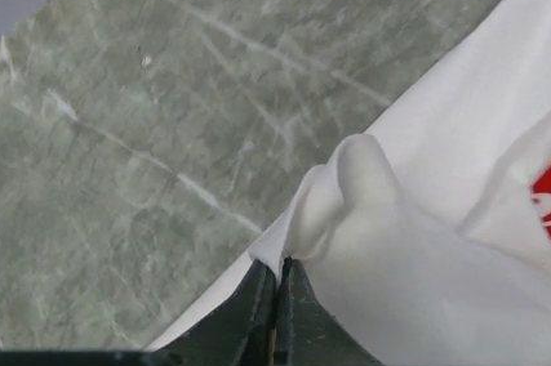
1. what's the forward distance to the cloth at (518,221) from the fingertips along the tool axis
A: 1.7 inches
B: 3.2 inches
B
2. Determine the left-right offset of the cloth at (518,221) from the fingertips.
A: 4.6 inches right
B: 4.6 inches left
A
